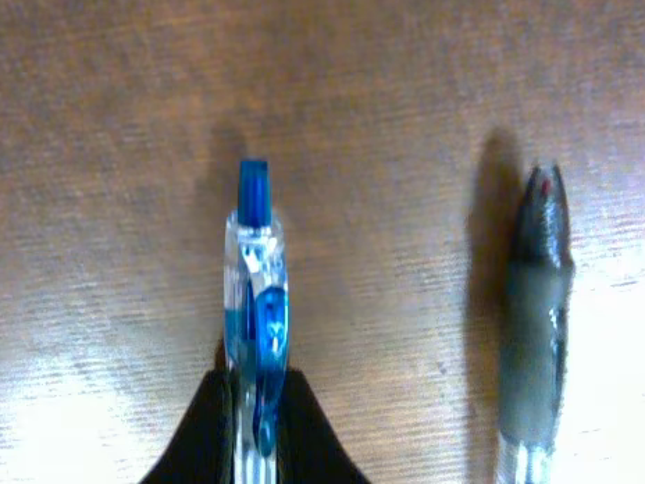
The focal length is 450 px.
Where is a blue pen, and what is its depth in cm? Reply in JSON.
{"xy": [256, 288], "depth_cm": 8.2}
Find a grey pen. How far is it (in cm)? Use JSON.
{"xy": [541, 263], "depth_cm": 8.0}
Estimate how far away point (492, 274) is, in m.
0.090
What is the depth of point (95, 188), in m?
0.085
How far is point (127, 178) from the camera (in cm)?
8.5
